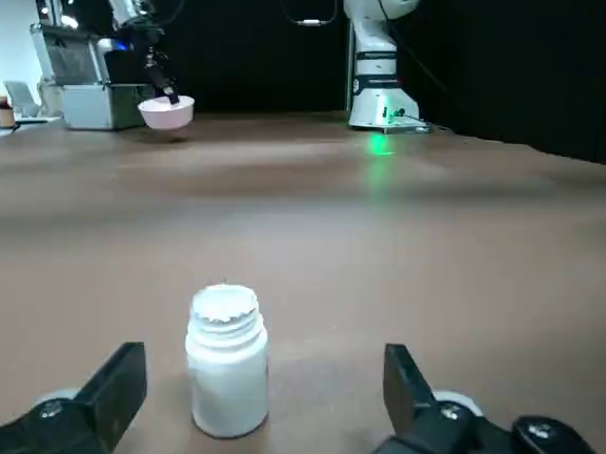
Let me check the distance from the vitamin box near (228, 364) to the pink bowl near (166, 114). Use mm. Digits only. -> 781
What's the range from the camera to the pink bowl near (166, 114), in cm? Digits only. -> 84.8
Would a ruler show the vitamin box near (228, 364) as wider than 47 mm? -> no
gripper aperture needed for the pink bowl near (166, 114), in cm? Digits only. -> 7.0
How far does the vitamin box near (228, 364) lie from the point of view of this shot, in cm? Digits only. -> 15.2
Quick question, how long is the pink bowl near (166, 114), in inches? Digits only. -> 4.2
